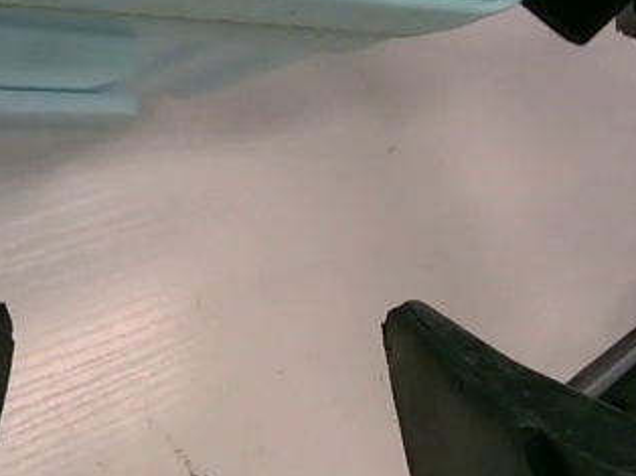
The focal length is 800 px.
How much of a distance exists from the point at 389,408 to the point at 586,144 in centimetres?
25.8

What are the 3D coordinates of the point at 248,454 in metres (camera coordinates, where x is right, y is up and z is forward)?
(-0.029, -0.090, 0.330)

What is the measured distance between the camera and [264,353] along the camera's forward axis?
0.34 metres

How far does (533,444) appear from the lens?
0.09 meters

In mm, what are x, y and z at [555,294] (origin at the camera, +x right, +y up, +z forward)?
(146, -34, 508)

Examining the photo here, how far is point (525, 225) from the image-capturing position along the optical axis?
19.32 inches

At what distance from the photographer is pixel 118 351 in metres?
0.29

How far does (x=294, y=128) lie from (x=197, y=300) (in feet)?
0.31

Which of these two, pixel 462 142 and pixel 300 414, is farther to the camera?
pixel 462 142

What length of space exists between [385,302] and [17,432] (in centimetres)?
19.5

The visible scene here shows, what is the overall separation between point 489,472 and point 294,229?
10.43 inches

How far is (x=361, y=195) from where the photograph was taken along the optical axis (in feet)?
1.28

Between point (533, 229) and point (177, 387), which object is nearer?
point (177, 387)

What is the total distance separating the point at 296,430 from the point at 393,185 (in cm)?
13.5

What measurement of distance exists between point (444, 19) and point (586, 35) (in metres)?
0.11

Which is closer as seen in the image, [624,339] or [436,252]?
[436,252]

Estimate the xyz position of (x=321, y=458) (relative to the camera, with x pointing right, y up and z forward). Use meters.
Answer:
(0.001, -0.098, 0.359)

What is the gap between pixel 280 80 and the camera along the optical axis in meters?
0.36

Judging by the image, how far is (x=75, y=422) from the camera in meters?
0.28

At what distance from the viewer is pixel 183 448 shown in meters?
0.31

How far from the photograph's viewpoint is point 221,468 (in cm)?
32.0

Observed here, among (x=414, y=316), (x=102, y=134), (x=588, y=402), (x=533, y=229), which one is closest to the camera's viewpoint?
(x=588, y=402)

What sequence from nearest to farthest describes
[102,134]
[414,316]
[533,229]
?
[414,316], [102,134], [533,229]
